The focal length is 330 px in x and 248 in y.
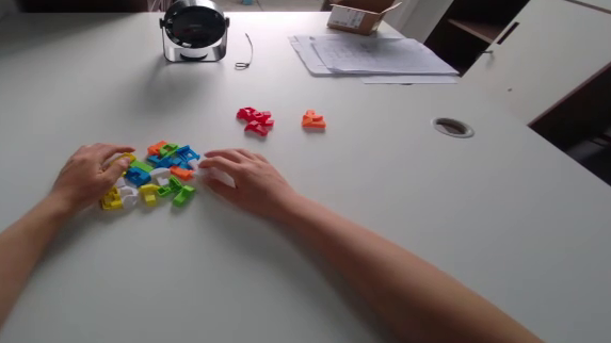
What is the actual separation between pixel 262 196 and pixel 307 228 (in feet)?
0.227

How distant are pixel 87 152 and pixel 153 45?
1.646 feet

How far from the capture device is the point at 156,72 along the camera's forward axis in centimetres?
64.5

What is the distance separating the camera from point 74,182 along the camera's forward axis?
0.386 metres

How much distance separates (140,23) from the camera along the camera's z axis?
0.804 m

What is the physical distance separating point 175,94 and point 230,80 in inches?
5.42

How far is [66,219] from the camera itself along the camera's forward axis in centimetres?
37.9

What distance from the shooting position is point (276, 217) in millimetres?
443

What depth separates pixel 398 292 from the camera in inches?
15.86

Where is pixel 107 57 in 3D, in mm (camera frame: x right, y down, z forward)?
(-449, -345, 646)

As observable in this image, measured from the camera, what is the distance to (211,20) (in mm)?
615

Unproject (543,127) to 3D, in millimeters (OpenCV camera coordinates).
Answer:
(922, -272, 1726)

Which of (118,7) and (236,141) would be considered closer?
(236,141)

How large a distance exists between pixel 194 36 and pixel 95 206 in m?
0.455

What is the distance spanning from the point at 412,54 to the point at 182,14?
59.3 centimetres

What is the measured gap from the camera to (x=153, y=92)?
1.965ft

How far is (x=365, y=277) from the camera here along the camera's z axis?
41.5 cm

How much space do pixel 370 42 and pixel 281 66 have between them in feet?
1.019

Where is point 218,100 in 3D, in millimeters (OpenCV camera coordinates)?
(-164, -181, 641)
